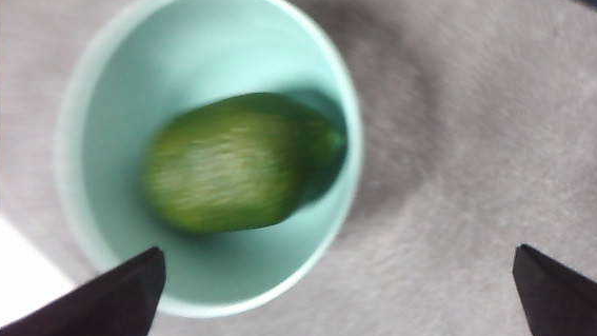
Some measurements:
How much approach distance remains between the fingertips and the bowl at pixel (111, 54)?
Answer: Approx. 3.1 inches.
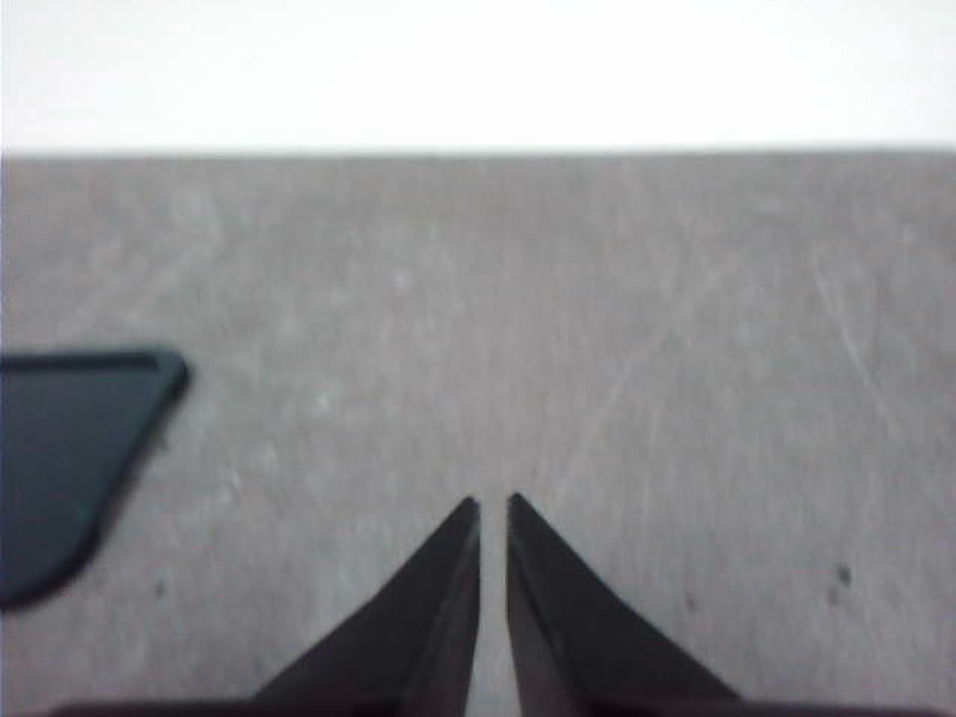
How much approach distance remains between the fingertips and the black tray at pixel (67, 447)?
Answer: Approx. 6.8 inches.
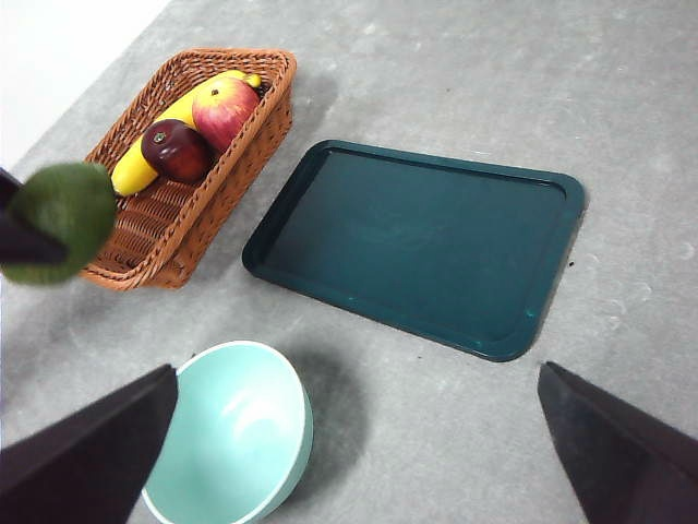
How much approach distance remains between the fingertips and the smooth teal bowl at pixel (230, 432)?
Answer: Approx. 7.6 inches.
